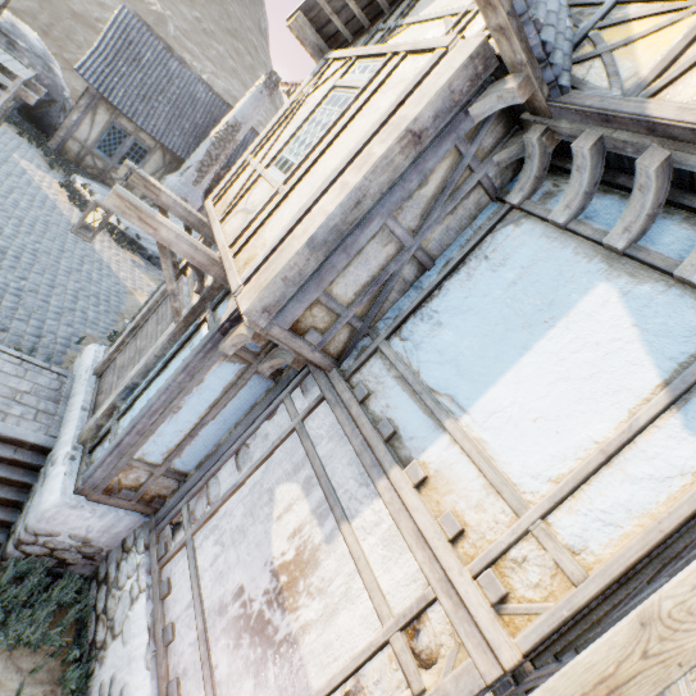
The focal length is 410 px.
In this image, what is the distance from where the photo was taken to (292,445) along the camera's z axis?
4221mm

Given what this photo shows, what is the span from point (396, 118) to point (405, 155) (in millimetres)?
374

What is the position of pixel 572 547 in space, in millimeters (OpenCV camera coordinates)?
(1297, 1145, 2456)

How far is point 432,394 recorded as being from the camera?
11.3 ft

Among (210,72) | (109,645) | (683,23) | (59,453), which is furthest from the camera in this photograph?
(210,72)

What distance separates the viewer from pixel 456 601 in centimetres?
268

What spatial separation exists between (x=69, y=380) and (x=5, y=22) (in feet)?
57.6

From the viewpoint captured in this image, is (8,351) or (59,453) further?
(8,351)

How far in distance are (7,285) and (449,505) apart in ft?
30.3

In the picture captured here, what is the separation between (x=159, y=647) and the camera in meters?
4.15

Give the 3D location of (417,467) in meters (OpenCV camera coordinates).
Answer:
(0.53, 0.90, 3.21)

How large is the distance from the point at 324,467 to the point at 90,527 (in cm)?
300

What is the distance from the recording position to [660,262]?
2.72 metres

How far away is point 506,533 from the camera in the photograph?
266 centimetres

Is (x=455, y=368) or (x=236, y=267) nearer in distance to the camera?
(x=455, y=368)

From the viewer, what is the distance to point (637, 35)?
287 cm

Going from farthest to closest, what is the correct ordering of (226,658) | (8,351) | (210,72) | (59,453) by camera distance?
(210,72) → (8,351) → (59,453) → (226,658)

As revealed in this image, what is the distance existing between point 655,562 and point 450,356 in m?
1.79

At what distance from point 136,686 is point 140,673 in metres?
0.09

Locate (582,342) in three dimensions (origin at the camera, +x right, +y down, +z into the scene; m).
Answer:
(1.63, -0.05, 2.86)

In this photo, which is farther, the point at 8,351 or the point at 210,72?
the point at 210,72

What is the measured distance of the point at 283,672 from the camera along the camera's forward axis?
3281 mm

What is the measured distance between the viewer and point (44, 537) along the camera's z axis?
4.61 metres
